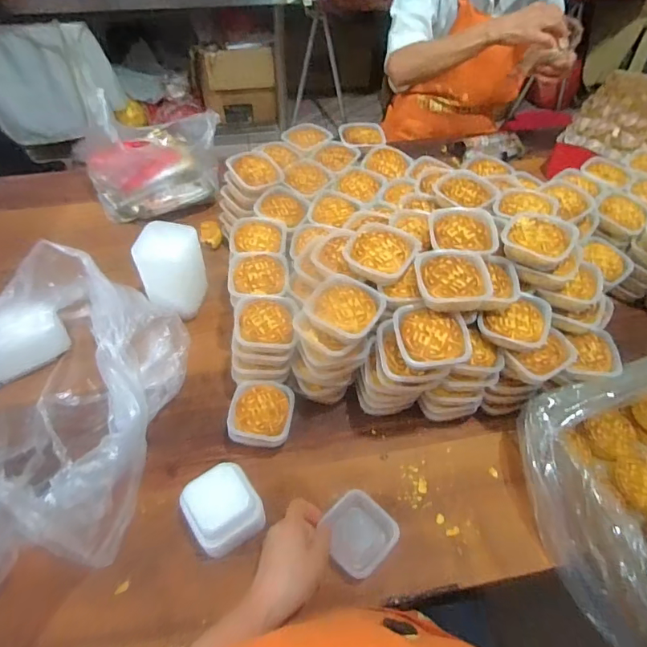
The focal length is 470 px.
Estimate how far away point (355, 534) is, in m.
0.54
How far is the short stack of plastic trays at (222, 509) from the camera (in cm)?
54.6
